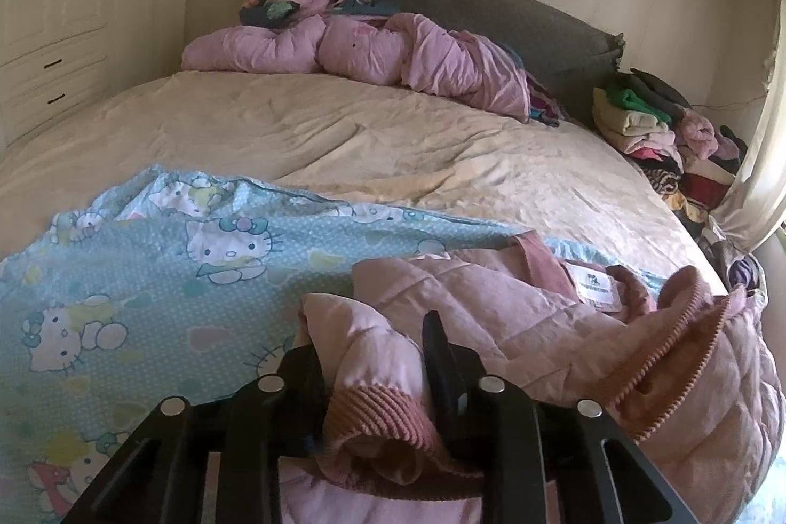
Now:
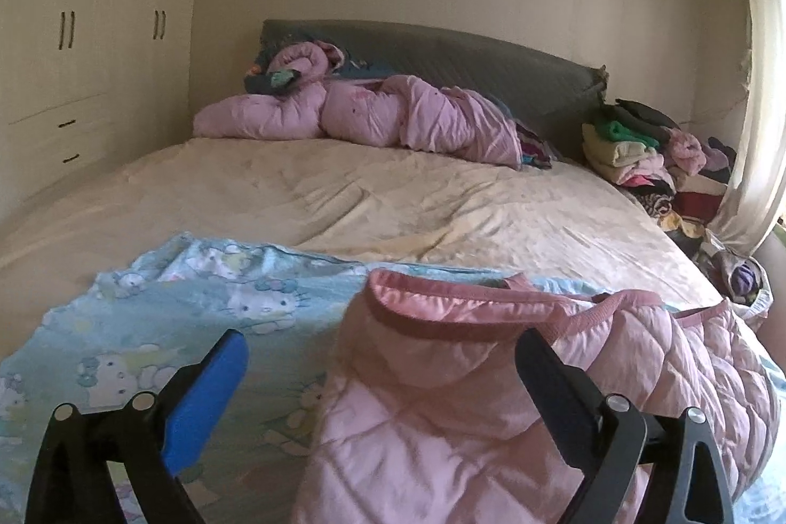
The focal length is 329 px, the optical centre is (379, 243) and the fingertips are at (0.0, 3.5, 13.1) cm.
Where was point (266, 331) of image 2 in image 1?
[227, 280]
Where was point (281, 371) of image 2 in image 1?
[242, 330]
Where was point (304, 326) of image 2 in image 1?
[274, 275]
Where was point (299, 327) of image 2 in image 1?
[267, 277]
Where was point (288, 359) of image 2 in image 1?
[251, 315]
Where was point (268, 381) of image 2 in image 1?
[225, 343]
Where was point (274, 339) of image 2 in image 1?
[237, 290]
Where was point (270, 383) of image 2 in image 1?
[228, 346]
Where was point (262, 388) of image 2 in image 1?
[218, 351]
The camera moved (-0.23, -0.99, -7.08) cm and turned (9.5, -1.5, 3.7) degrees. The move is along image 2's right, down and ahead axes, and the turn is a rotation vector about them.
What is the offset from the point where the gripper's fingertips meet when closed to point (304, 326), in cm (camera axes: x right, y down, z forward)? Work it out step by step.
Match in image 1: (274, 275)
Lens distortion: small
Corrected for the turn = (274, 275) rotated by (-9.5, 1.5, -3.7) degrees = (284, 338)
Shift in x = 284 − 304 = -20 px
Pixels from centre = 284 − 379 = -95 px
Depth = (focal length × move right − pixels from centre × move ahead) ÷ shift = (329 × (-0.23) − (-95) × (-7.08)) ÷ (-20) = (-75.67 − 672.6) ÷ (-20) = -748.27 ÷ (-20) = 37.4 cm
Right of the camera ≈ -8.8 cm
Down from the camera ≈ 9.9 cm
From the fingertips = (right, down, depth) − fingertips = (-8.8, 9.9, 37.4) − (0.0, 3.5, 13.1) = (-8.8, 6.4, 24.3) cm
Between the fingers? no
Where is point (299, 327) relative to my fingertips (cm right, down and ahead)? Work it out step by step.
Match in image 1: (267, 277)
Lens distortion: small
Corrected for the turn = (267, 277) rotated by (-9.5, 1.5, -3.7) degrees = (277, 340)
Shift in x = 277 − 299 = -22 px
Pixels from centre = 277 − 379 = -102 px
Depth = (focal length × move right − pixels from centre × move ahead) ÷ shift = (329 × (-0.23) − (-102) × (-7.08)) ÷ (-22) = (-75.67 − 722.16) ÷ (-22) = -797.83 ÷ (-22) = 36.3 cm
Right of the camera ≈ -9.3 cm
Down from the camera ≈ 9.7 cm
From the fingertips = (right, down, depth) − fingertips = (-9.3, 9.7, 36.3) − (0.0, 3.5, 13.1) = (-9.3, 6.2, 23.2) cm
Between the fingers? no
